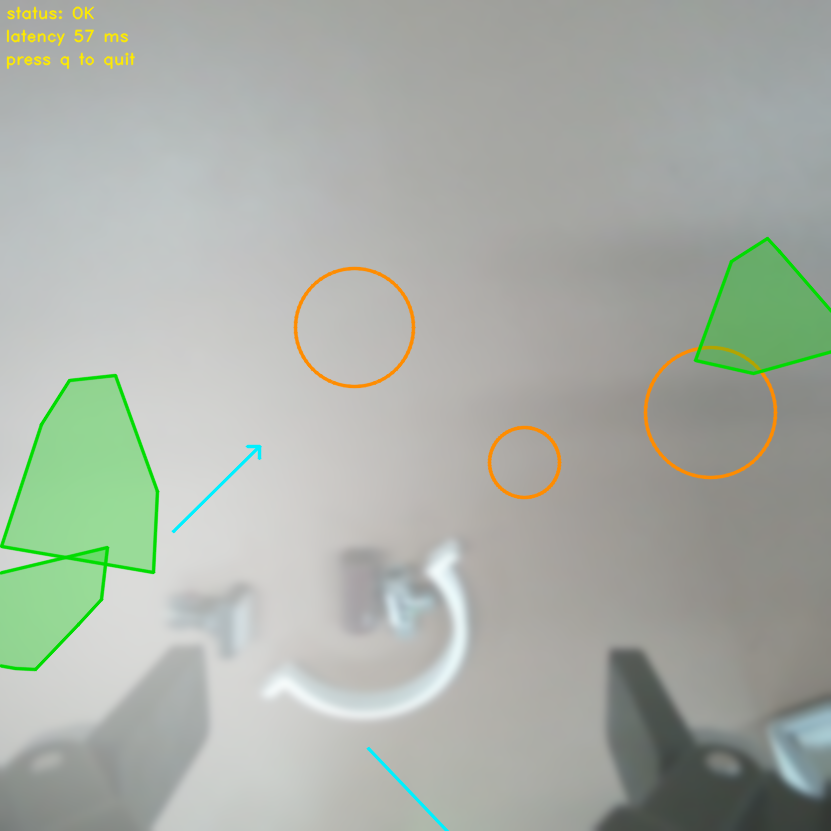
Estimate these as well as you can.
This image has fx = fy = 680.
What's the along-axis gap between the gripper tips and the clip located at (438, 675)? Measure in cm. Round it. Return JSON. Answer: {"value_cm": 37}
